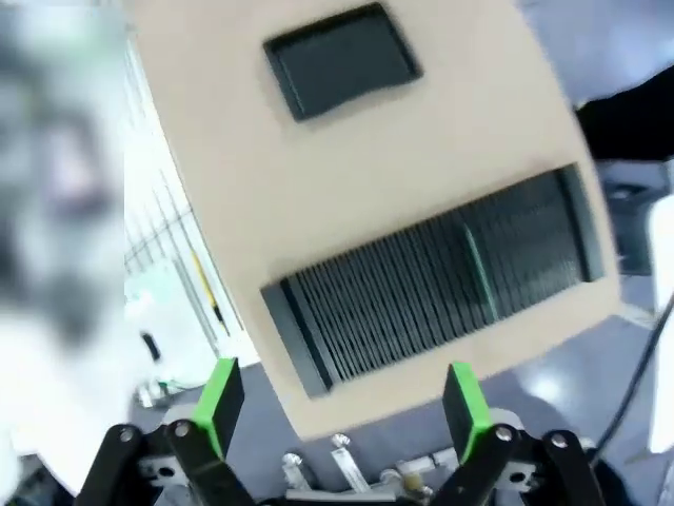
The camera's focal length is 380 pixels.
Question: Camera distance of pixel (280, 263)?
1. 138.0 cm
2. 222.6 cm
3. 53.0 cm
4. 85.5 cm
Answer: 3.

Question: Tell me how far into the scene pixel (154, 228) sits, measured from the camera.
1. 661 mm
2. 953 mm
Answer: 1.

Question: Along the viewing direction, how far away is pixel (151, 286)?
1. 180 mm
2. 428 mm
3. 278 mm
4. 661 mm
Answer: 4.

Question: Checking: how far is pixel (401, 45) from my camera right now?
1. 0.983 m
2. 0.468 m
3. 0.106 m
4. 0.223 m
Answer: 2.

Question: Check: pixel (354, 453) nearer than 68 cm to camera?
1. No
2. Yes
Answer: 1.

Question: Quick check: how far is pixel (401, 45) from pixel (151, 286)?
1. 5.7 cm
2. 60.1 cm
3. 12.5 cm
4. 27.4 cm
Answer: 2.

